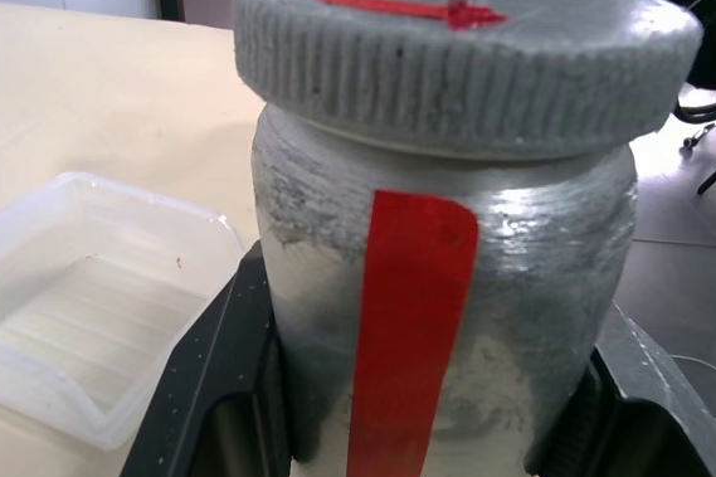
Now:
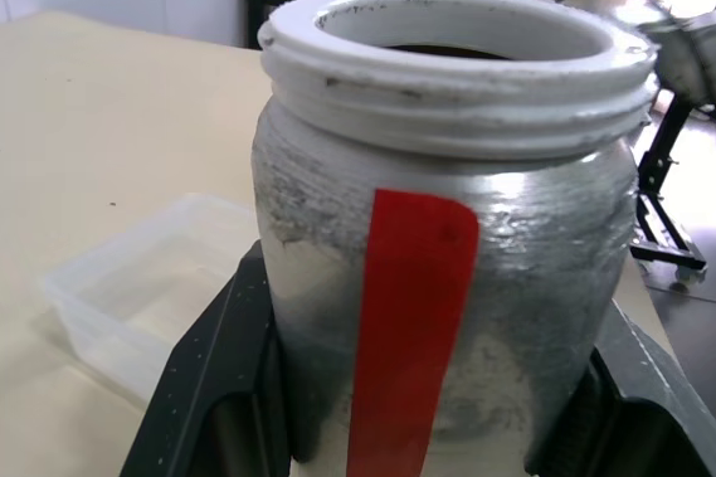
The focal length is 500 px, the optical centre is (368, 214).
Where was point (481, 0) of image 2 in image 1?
moved
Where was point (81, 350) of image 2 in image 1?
out of view
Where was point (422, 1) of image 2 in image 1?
moved
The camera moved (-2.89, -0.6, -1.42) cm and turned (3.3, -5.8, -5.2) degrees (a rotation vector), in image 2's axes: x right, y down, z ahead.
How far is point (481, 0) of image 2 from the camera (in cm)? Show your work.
Match in image 1: it moved, so can't triangulate
Depth ~ 6.7 cm
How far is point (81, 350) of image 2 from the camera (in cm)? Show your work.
Match in image 1: out of view, so can't triangulate
Depth ~ 25.0 cm
